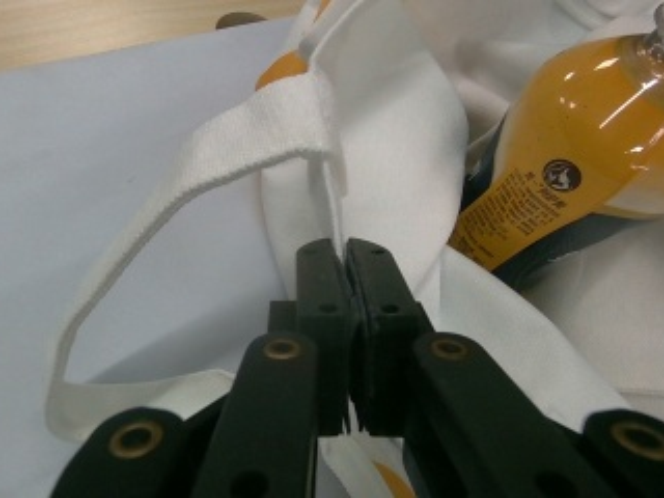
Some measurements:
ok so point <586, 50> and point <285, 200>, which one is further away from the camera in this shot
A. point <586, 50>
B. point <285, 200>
B.
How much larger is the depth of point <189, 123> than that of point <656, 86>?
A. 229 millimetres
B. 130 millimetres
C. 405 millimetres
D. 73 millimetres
B.
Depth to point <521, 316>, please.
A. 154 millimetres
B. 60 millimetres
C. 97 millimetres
A.
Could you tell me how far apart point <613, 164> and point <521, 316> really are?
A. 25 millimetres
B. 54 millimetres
B.
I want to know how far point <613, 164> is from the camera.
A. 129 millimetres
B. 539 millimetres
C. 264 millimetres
A.
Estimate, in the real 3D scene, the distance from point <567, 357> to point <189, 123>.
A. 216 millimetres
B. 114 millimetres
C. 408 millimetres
A.
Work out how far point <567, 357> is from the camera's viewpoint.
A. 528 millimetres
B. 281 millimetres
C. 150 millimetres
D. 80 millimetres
C.
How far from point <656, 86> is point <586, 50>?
21 millimetres
